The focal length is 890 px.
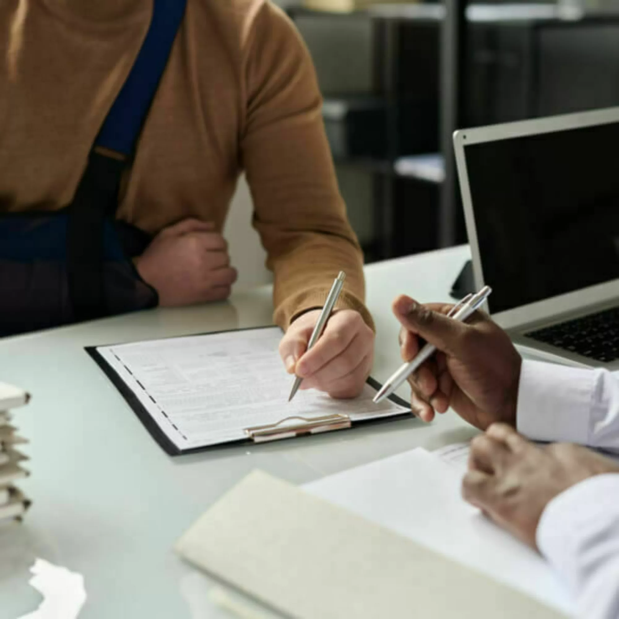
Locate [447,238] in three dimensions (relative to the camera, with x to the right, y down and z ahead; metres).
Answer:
(0.42, -0.21, 2.68)

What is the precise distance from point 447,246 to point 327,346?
1.87 metres

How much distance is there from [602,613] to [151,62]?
92cm

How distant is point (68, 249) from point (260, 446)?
516 millimetres

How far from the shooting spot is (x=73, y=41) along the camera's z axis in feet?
3.78

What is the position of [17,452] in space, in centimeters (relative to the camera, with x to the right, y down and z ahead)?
(-21, 10, 63)

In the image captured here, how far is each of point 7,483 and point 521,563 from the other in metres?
0.36

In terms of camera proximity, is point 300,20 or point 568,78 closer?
point 568,78

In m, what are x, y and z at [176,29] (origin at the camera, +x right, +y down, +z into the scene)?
(-0.18, -0.37, 1.19)

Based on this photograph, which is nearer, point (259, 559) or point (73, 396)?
point (259, 559)

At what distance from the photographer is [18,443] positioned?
2.06 ft

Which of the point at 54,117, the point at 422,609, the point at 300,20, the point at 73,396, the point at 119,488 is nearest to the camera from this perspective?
the point at 422,609

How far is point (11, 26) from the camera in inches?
44.4

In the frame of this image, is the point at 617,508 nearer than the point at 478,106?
Yes

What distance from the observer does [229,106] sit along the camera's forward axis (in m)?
1.24

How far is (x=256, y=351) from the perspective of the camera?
987 mm

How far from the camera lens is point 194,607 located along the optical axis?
55 cm

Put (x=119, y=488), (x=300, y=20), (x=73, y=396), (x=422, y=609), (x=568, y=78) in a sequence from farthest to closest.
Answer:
(x=300, y=20)
(x=568, y=78)
(x=73, y=396)
(x=119, y=488)
(x=422, y=609)

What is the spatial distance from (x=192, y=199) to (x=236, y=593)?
31.6 inches

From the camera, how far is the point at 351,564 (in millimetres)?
545

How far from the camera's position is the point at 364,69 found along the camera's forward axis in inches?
132

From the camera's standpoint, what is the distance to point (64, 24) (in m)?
1.15

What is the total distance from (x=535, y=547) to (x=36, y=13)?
905mm
